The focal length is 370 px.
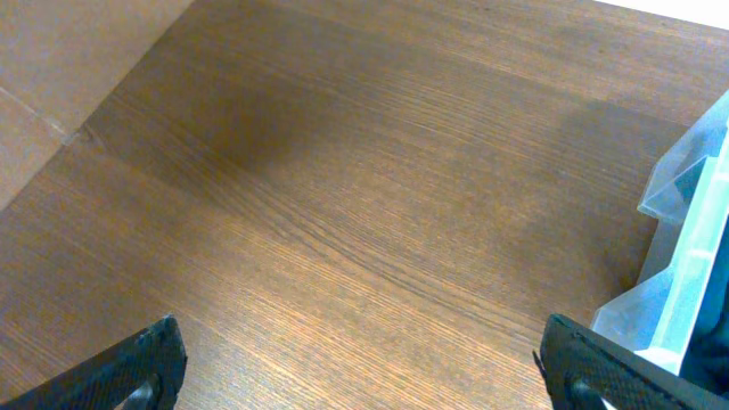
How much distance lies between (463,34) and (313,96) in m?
0.20

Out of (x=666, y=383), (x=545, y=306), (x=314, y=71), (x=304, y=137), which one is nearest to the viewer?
(x=666, y=383)

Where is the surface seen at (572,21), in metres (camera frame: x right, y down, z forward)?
(0.247, -0.222, 0.440)

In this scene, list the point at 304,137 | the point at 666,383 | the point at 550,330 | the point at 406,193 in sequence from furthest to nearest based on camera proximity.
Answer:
the point at 304,137, the point at 406,193, the point at 550,330, the point at 666,383

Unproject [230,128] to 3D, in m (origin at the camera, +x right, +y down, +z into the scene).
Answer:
(-0.156, -0.089, 0.423)

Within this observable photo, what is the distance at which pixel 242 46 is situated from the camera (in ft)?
1.56

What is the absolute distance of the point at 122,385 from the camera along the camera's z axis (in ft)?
0.23

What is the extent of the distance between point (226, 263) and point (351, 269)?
122 mm

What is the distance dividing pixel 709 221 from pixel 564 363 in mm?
175

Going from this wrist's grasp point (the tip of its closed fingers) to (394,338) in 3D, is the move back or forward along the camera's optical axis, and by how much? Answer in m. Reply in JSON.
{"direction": "forward", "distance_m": 0.219}

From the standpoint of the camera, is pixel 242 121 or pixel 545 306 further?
pixel 242 121

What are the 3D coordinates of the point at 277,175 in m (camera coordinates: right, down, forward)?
(-0.094, -0.032, 0.391)

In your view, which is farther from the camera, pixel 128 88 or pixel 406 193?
pixel 128 88

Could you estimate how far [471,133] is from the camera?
0.39 m

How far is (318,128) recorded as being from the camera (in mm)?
410

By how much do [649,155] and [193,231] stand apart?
46.1cm

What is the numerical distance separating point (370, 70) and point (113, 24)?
0.32 m

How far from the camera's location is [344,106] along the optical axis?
42.0 centimetres

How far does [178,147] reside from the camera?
418mm

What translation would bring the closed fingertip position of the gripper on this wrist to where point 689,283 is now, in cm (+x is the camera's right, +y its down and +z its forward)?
(16.3, 0.5, 8.8)

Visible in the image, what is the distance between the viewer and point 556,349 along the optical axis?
88mm

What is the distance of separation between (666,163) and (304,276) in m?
0.32

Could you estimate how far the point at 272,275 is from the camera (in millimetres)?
347

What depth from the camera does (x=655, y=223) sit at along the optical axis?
332 mm

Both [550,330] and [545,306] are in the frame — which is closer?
[550,330]

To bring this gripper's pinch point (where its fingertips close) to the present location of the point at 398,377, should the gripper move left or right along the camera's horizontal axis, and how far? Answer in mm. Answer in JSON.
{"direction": "right", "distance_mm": 27}

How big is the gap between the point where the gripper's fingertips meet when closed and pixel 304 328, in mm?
247
